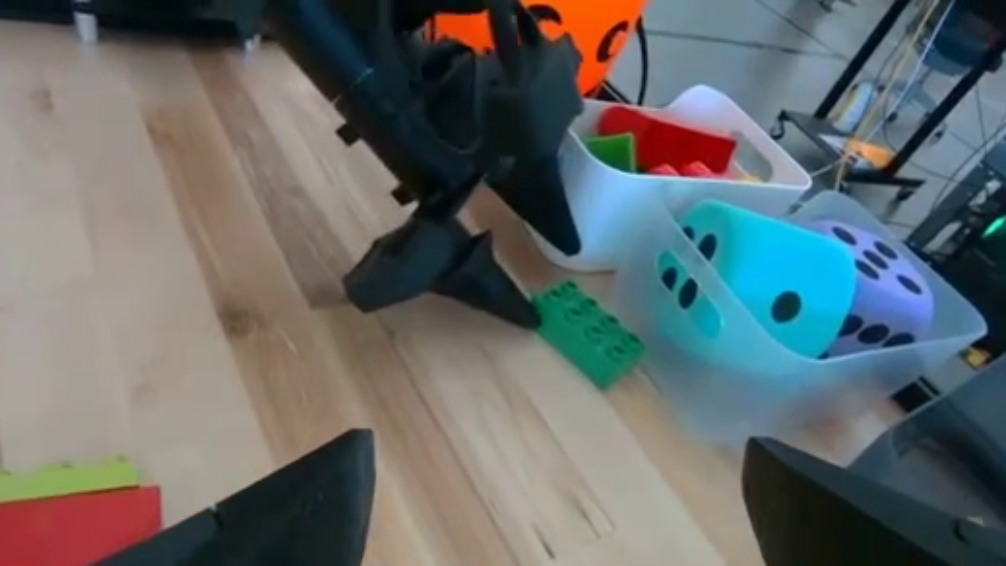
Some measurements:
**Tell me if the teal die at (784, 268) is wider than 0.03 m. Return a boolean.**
True

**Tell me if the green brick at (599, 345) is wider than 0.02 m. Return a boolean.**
True

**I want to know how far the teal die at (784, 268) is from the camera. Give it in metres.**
0.320 m.

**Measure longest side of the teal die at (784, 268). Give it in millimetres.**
91 mm.

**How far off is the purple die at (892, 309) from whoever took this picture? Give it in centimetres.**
35.4 cm.

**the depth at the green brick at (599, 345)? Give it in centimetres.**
34.7 cm.

